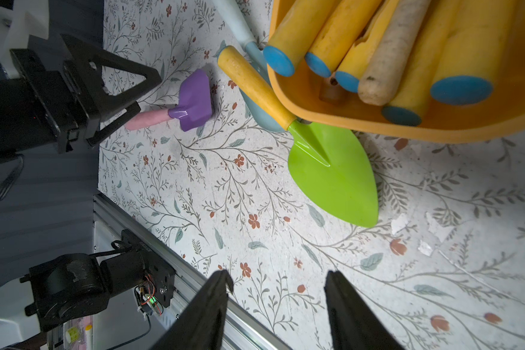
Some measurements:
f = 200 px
Q: What's the lateral misalignment of the green shovel at pixel [328, 163] relative to the jaws (centimeters)? Digits only. Positive means right.
A: +4.8
Q: What forward advance puts the fingertips level with the green shovel at pixel [328, 163] (centimeters)? Digits only.
A: 11.8
